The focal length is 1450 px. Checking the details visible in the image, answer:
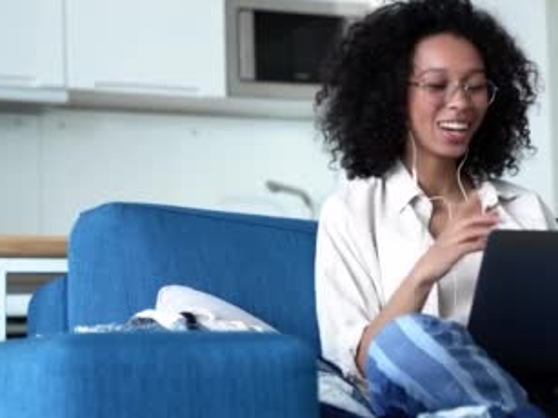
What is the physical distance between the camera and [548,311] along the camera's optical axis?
1886 millimetres

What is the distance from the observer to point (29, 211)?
4.85 meters

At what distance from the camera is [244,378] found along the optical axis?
139 cm

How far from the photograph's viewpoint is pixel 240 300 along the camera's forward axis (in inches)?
83.9

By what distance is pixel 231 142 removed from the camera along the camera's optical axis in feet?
17.0

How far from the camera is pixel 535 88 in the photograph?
8.87 ft

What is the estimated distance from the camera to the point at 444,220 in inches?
92.3

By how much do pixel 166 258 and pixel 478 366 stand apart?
0.54 metres

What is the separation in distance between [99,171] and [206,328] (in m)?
3.23

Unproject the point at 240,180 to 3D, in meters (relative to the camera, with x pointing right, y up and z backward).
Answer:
(-0.14, 0.10, -5.18)

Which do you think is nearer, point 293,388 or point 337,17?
point 293,388

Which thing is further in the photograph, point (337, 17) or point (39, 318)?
point (337, 17)

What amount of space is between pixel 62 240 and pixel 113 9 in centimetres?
214

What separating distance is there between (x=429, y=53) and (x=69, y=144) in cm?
266

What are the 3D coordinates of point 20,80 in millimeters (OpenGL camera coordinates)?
(-815, 404, -4569)

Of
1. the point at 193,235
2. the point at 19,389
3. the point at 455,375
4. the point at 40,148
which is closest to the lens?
the point at 19,389

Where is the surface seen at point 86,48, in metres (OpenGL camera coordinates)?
(-0.62, 0.52, -4.68)

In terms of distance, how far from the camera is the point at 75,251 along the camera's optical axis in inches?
81.0

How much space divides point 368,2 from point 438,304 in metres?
3.02

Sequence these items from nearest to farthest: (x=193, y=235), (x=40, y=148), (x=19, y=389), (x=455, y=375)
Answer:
1. (x=19, y=389)
2. (x=455, y=375)
3. (x=193, y=235)
4. (x=40, y=148)

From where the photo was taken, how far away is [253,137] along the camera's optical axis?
5.22m

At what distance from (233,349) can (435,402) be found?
0.41 m

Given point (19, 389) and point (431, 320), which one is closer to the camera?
point (19, 389)
